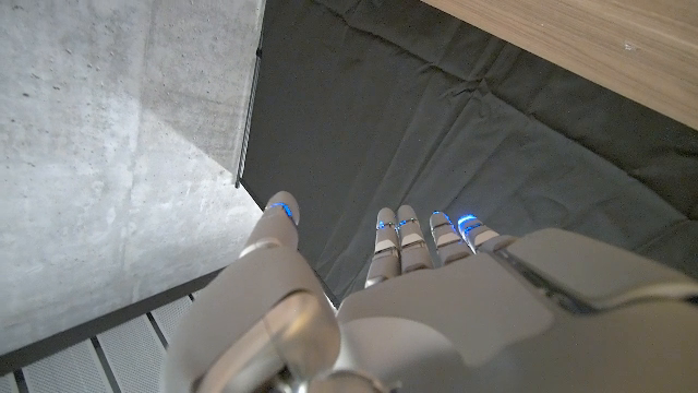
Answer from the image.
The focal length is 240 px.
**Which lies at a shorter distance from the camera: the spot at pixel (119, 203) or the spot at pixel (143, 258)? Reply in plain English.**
That's the spot at pixel (119, 203).

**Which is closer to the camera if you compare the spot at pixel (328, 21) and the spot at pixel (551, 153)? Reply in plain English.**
Closer: the spot at pixel (551, 153)

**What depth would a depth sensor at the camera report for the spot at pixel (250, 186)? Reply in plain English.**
1.150 metres or so.

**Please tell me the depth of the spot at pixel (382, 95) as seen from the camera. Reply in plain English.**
Close to 0.662 metres.

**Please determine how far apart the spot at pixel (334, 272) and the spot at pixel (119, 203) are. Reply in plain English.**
Close to 0.840 metres.

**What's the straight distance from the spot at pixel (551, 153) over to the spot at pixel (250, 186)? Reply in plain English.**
I get 1.102 metres.

